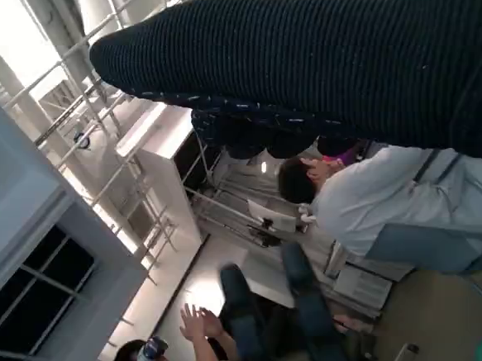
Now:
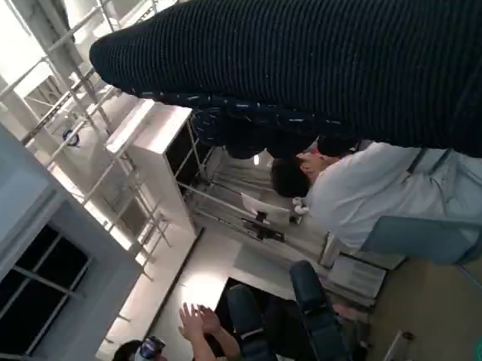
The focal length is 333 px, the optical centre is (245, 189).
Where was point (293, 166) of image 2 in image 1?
[299, 172]
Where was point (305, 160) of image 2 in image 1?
[312, 167]
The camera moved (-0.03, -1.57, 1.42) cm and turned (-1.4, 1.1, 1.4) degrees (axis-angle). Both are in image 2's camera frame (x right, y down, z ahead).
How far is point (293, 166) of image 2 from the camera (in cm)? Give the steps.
Match in image 1: (299, 172)
Lens distortion: small
Corrected for the turn = (299, 172) rotated by (1.4, -1.1, -1.4) degrees = (292, 163)
Shift in y = 163 − 166 = -3 px, too small to triangulate
Depth by eye ≈ 144.8 cm
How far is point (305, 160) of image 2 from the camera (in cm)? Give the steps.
Match in image 1: (312, 167)
Lens distortion: small
Corrected for the turn = (312, 167) rotated by (1.4, -1.1, -1.4) degrees = (305, 157)
Shift in y = 157 − 160 = -3 px, too small to triangulate
Depth by eye ≈ 148.0 cm
